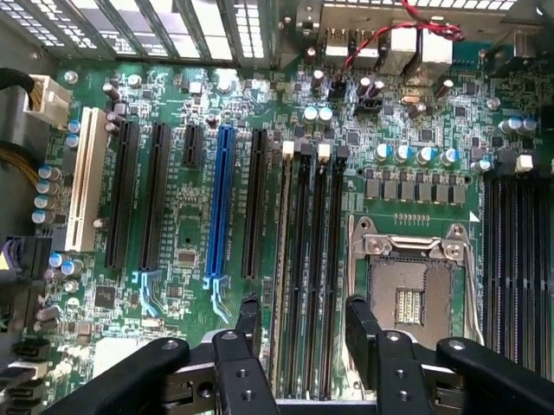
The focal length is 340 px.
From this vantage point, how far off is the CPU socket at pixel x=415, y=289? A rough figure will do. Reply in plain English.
In camera coordinates, the CPU socket at pixel x=415, y=289 has a depth of 20 cm.
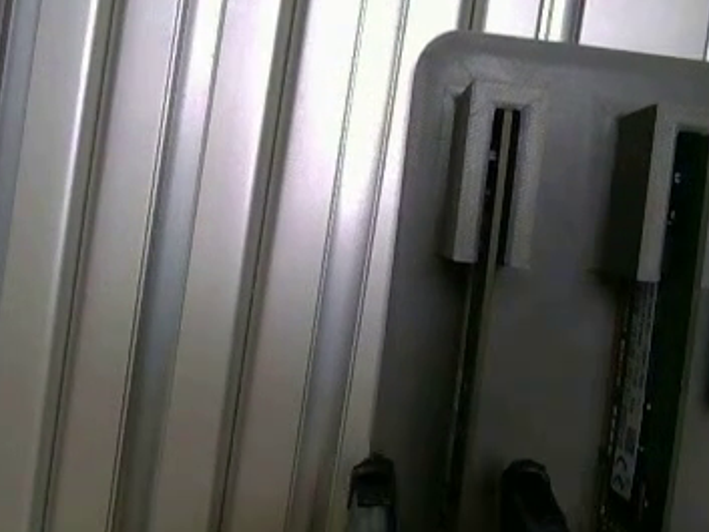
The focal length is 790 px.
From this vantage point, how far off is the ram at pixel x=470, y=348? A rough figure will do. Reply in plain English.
In camera coordinates, the ram at pixel x=470, y=348 has a depth of 16 cm.
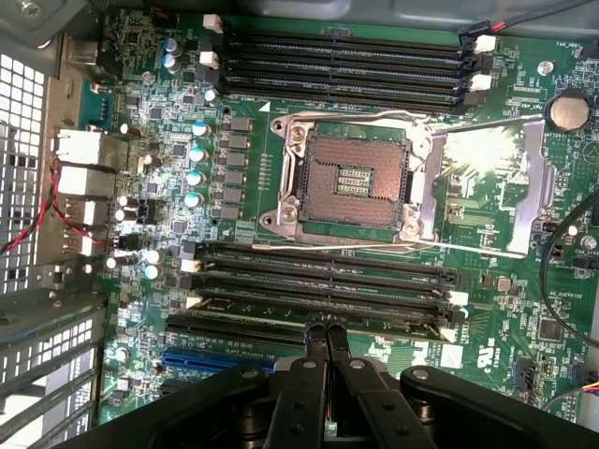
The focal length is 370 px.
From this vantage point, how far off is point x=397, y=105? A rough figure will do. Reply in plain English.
In camera coordinates, point x=397, y=105 has a depth of 21 cm.
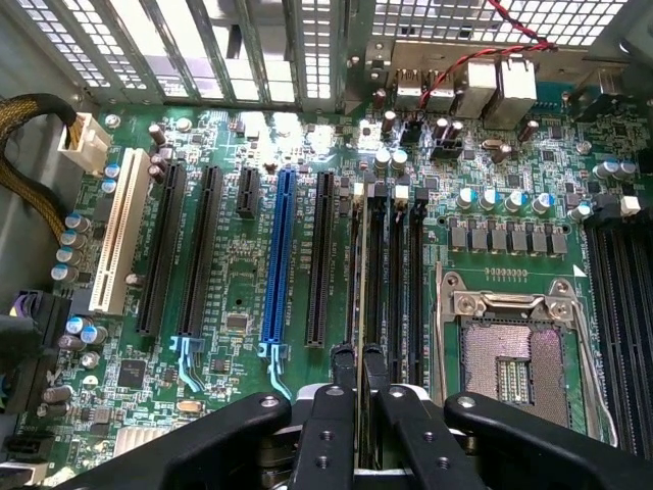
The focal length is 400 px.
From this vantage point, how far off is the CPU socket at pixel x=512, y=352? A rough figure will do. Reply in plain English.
In camera coordinates, the CPU socket at pixel x=512, y=352 has a depth of 19 cm.
